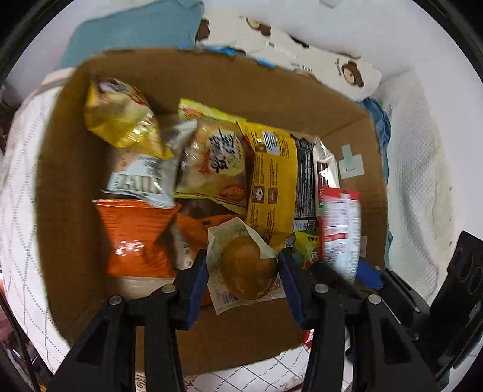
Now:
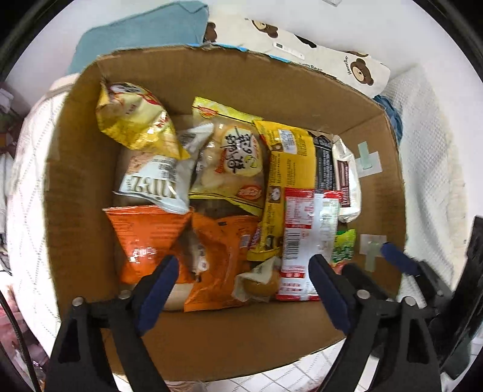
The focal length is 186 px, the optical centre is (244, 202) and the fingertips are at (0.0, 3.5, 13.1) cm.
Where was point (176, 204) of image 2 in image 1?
[162, 199]
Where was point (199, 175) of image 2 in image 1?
[184, 175]
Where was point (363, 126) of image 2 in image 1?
[347, 129]
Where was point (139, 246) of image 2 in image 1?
[126, 238]
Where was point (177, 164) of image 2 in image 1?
[162, 161]
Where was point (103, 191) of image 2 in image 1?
[92, 188]
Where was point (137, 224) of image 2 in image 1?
[125, 216]
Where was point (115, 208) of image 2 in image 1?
[105, 200]
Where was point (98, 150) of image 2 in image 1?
[86, 148]
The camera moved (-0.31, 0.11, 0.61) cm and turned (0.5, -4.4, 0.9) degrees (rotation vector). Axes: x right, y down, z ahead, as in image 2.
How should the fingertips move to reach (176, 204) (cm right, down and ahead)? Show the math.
Match in image 1: (162, 199)
Lens distortion: small
Without the rotation = (162, 199) rotated by (-0.5, 4.4, -0.9) degrees = (179, 202)
Shift in x = 179 - 176 = 3 px, too small to triangulate
Depth by eye ~ 15.0 cm
Right of the camera ~ -5.7 cm
Down from the camera ~ 0.1 cm
From the fingertips = (right, down, depth) - fingertips = (-5.7, 0.1, 15.0) - (0.0, 3.5, 13.1) = (-5.7, -3.4, 1.9) cm
Would the fingertips close on that exact spot? no
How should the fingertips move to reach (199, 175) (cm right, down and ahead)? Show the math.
Match in image 1: (184, 175)
Lens distortion: small
Without the rotation = (184, 175) rotated by (-0.5, 4.4, -0.9) degrees = (199, 178)
Shift in y = 178 - 175 = 3 px, too small to triangulate
Depth by eye ~ 17.3 cm
Right of the camera = (x - centre x) * depth / focal length = (199 - 244) * 17.3 / 186 = -4.2 cm
Down from the camera = (y - centre y) * depth / focal length = (175 - 202) * 17.3 / 186 = -2.5 cm
From the fingertips = (right, down, depth) - fingertips = (-4.2, -2.5, 17.3) - (0.0, 3.5, 13.1) = (-4.2, -6.0, 4.2) cm
Would the fingertips close on that exact spot? no
